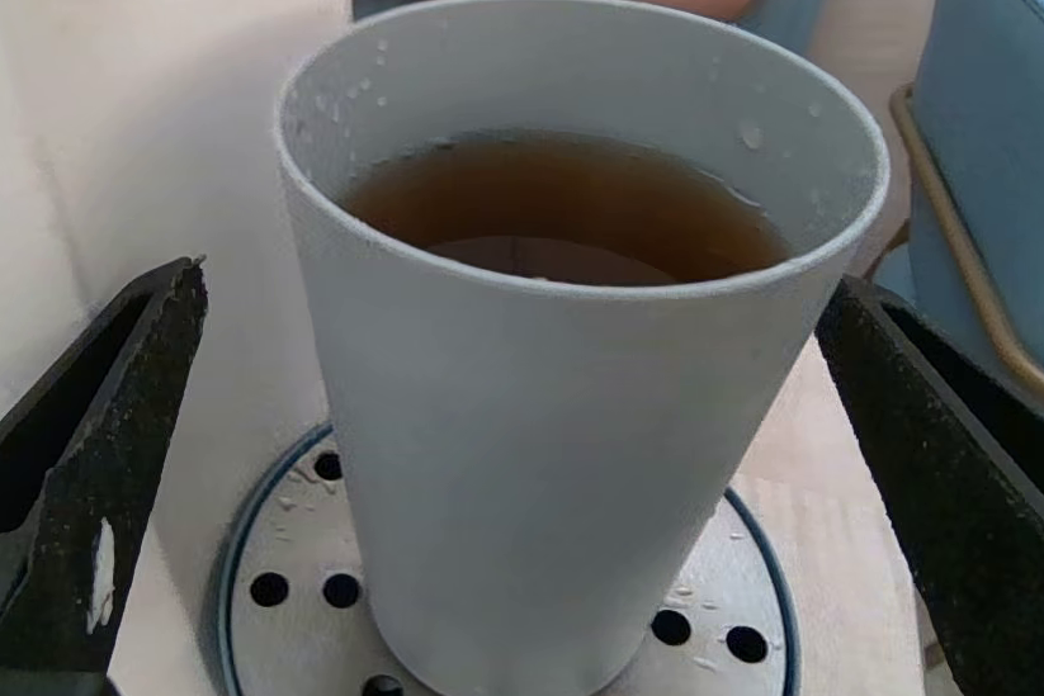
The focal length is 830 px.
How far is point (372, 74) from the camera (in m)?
0.128
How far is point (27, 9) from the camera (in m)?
0.092
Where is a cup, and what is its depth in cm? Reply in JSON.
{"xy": [546, 406], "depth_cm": 9.3}
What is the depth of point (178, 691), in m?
0.173
